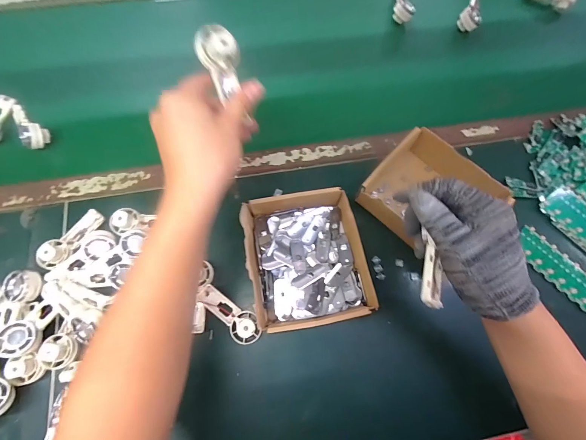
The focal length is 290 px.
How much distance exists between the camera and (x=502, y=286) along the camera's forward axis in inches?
9.69

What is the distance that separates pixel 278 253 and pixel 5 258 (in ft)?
1.23

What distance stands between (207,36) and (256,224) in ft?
0.77

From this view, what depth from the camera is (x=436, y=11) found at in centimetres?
56.5

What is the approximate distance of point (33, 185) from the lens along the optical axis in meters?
0.44

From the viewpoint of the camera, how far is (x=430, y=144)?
0.43 metres

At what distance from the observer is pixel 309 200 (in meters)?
0.41

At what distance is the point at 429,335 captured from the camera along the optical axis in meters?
0.39

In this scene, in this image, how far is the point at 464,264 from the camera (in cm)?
25.1

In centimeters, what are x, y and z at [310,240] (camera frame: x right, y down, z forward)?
(2.6, 2.9, 41.5)

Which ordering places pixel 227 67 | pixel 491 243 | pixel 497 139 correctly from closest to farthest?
pixel 491 243
pixel 227 67
pixel 497 139

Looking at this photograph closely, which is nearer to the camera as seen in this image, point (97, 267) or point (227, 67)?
point (227, 67)

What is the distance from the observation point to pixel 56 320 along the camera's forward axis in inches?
14.60

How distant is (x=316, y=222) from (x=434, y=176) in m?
0.20

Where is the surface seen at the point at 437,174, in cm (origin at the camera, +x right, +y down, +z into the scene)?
(22.7, -7.1, 45.5)

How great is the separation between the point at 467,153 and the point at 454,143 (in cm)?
2.7

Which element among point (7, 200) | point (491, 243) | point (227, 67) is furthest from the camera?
point (7, 200)

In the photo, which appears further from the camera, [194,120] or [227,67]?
[227,67]

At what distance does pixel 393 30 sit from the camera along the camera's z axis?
59.6 centimetres

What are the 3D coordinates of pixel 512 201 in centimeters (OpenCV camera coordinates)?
(29.2, -2.5, 38.5)

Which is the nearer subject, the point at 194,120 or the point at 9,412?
the point at 194,120

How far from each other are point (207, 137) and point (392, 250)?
0.30 m

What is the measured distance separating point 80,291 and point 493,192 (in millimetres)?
562
